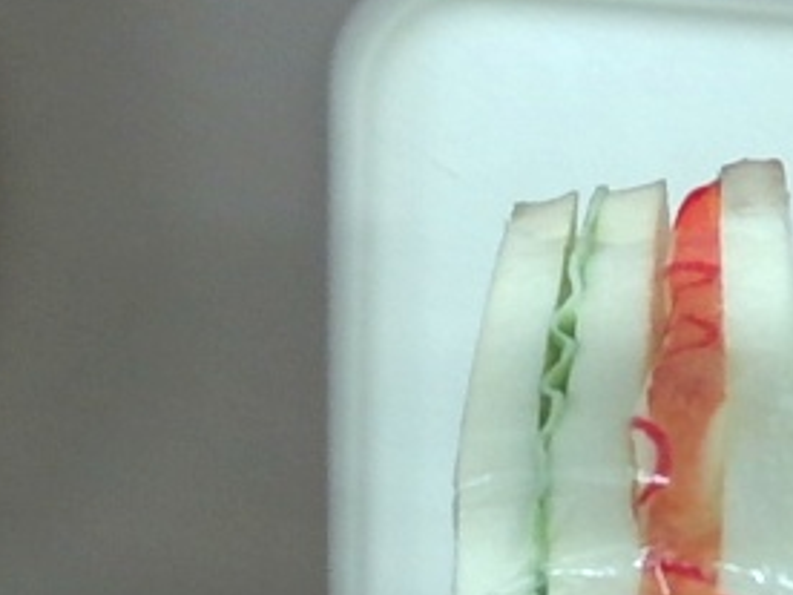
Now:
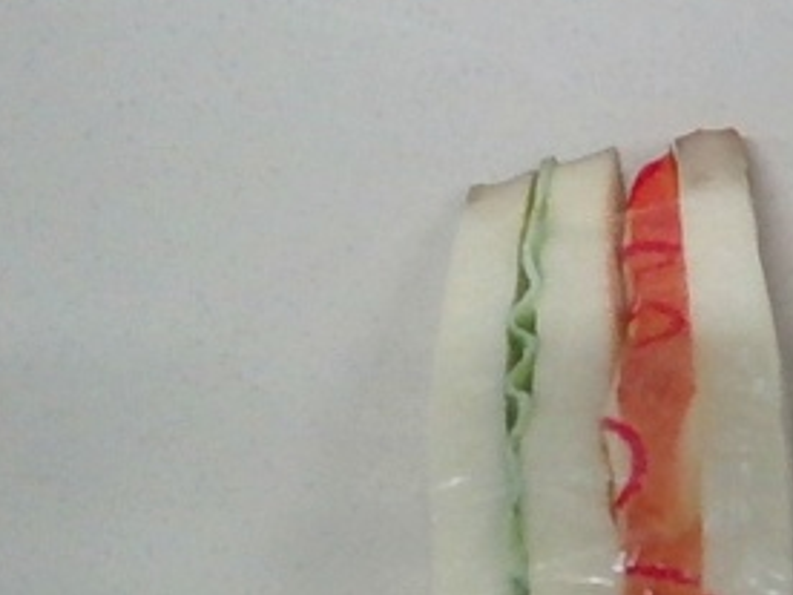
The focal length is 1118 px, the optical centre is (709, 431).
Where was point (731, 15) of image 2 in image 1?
out of view
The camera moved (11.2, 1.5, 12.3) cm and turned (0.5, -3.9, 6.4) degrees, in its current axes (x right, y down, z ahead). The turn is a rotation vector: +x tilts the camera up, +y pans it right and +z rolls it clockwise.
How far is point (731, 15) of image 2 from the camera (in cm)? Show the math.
Match in image 1: out of view, so can't triangulate
Estimated depth: about 18.4 cm
